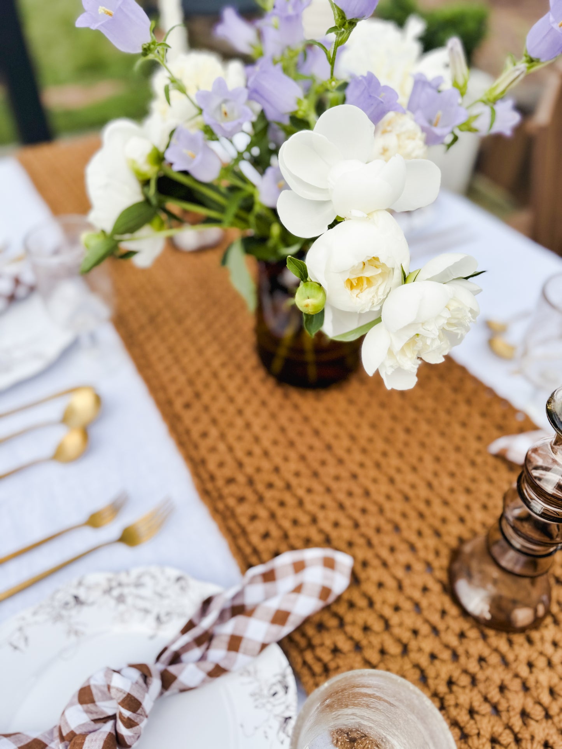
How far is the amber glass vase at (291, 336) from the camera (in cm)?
61.7
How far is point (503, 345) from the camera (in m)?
0.697
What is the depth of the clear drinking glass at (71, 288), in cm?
65.5
